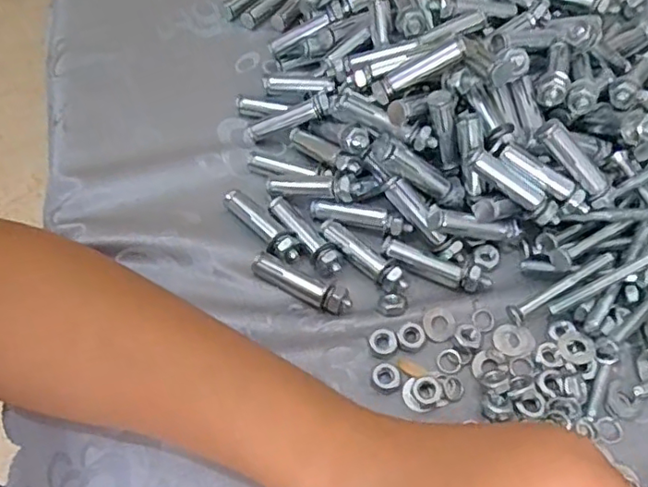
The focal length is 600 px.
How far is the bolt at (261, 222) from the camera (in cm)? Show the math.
Opposite edges: (225, 194), (297, 260)
Actual span ≈ 5.2 cm
Span in pixels = √((297 - 225)² + (260 - 194)²) = 98 px
Depth = focal length · actual span / span in pixels = 600 · 5.2 / 98 = 31.8 cm
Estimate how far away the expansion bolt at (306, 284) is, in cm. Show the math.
Opposite edges: (252, 263), (349, 309)
Actual span ≈ 5.4 cm
Span in pixels = √((349 - 252)² + (309 - 263)²) = 107 px
Depth = focal length · actual span / span in pixels = 600 · 5.4 / 107 = 30.3 cm
